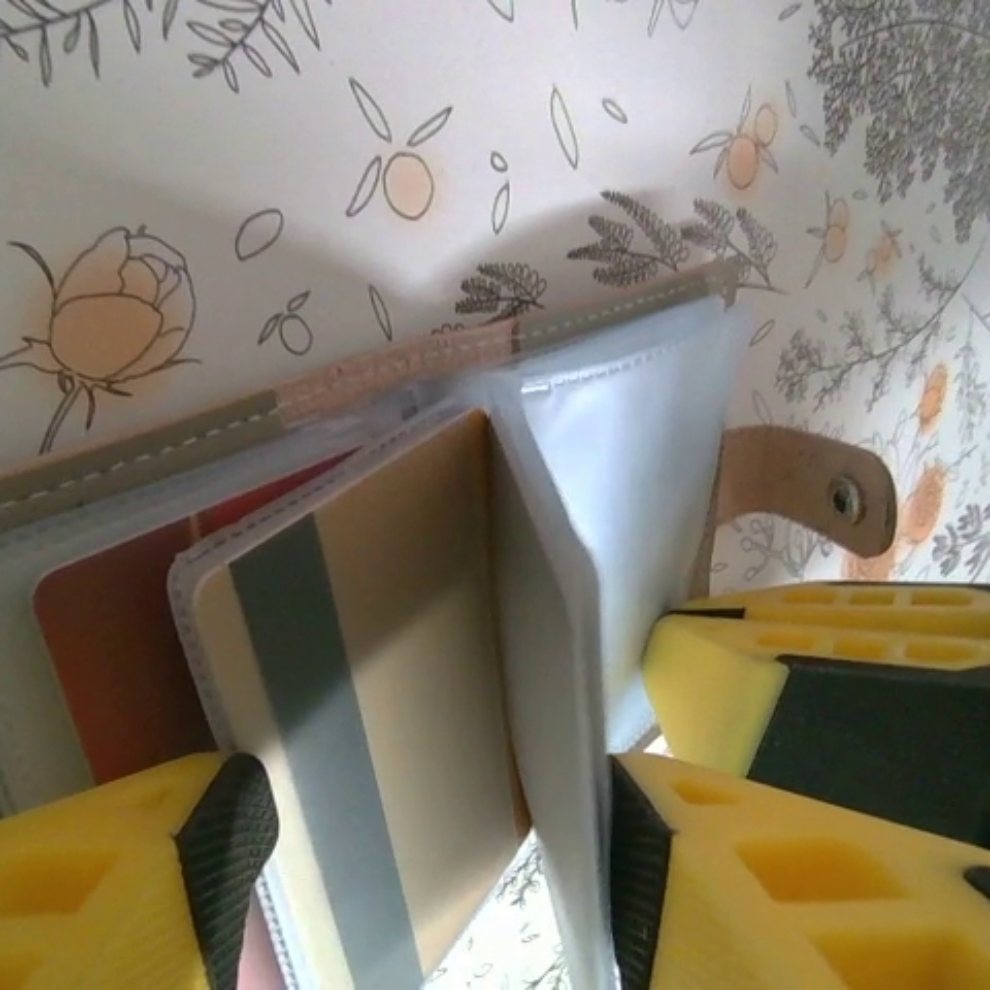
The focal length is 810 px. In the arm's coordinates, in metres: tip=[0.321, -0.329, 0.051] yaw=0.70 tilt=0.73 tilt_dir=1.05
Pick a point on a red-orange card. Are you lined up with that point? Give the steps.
Red-orange card: at (118, 640)
Where the gripper would land, going straight down: (358, 745)
Offset right in the picture: about -0.026 m
Offset up in the picture: about 0.019 m
Picture right, in the arm's axes = (cos(yaw), sin(yaw)) = (cos(0.70), sin(0.70)) = (0.765, 0.644)
Picture up, in the arm's axes = (-sin(yaw), cos(yaw)) = (-0.644, 0.765)
Move = offset right * picture right + offset up * picture up = -0.026 * (0.765, 0.644) + 0.019 * (-0.644, 0.765) = (-0.032, -0.002) m
Goal = tip + move = (0.321, -0.329) + (-0.032, -0.002) = (0.289, -0.331) m
Distance to move = sqrt((-0.032)^2 + (-0.002)^2) = 0.032 m
Lined up (within 0.02 m)? 0.032 >= 0.02, so no
